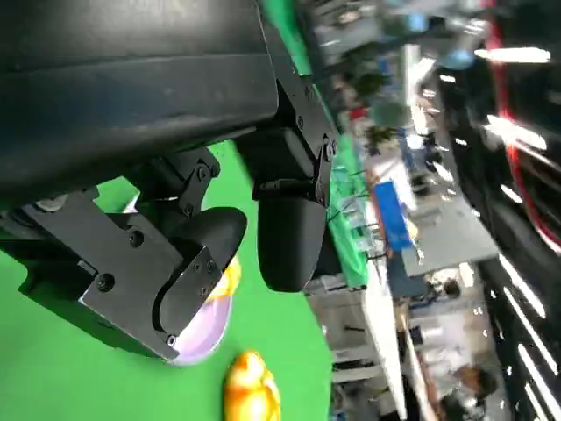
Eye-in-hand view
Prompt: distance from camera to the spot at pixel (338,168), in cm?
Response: 113.5 centimeters

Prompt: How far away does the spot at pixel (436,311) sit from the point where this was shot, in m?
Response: 4.325 meters

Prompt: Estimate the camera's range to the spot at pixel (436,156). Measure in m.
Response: 4.601 meters

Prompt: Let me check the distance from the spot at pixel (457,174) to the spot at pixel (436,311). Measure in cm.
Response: 182.0 centimeters

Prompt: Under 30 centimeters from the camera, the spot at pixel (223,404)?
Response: no

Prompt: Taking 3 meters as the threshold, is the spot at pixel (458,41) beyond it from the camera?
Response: no

